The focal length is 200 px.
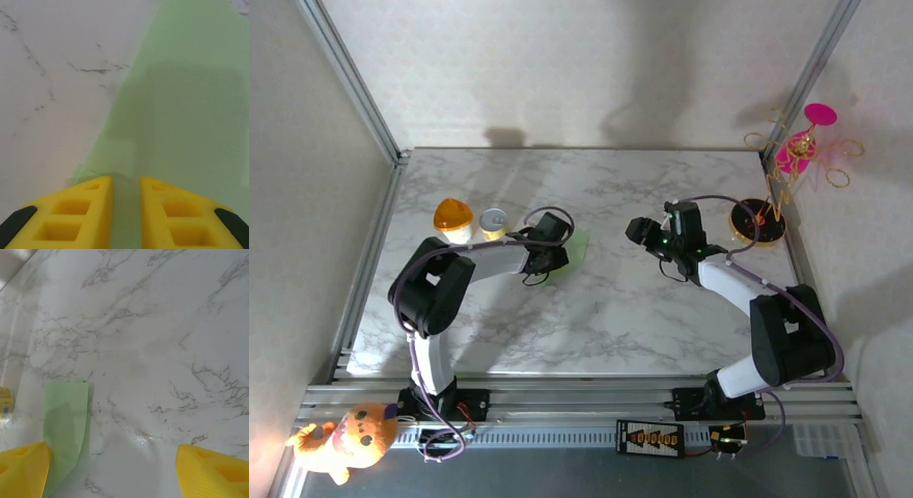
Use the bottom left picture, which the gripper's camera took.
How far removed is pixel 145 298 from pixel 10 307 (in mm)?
394

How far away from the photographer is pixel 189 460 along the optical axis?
0.263 ft

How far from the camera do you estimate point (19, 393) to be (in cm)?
37.9

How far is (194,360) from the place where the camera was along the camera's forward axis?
18.6cm

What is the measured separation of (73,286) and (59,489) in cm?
30.0

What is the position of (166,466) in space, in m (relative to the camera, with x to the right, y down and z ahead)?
(0.037, 0.083, 0.185)

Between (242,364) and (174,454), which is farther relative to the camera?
(174,454)

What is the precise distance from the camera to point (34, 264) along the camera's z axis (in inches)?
16.68

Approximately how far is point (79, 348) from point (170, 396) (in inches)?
5.96

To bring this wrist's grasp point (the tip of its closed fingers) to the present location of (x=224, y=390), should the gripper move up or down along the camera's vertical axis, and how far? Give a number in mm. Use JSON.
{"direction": "up", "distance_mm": 23}

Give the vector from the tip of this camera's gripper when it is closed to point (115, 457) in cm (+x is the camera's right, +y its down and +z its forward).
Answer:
(-0.4, 5.4, 12.7)

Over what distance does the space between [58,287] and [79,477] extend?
0.992 feet

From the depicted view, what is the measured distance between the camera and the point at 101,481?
0.226 m

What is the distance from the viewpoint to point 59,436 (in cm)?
28.3

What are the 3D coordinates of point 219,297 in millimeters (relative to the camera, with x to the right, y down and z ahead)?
(81, -66, 181)

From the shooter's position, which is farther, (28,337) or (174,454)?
(28,337)

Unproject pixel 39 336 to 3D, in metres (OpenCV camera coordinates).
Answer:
(-0.156, -0.068, 0.364)

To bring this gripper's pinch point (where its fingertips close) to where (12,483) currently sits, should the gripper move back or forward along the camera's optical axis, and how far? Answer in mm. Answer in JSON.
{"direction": "back", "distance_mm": 33}

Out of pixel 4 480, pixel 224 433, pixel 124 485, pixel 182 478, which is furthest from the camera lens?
pixel 124 485

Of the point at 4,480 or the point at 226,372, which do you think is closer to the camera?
the point at 4,480

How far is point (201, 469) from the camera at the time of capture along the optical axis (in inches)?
2.75

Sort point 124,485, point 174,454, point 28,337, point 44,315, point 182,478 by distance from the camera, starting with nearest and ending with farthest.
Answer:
point 182,478 < point 174,454 < point 124,485 < point 44,315 < point 28,337

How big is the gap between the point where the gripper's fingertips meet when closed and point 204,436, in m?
0.106

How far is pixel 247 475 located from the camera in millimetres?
70

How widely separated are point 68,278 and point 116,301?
13.0 cm

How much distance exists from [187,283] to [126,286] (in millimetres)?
78

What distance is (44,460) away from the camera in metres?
0.088
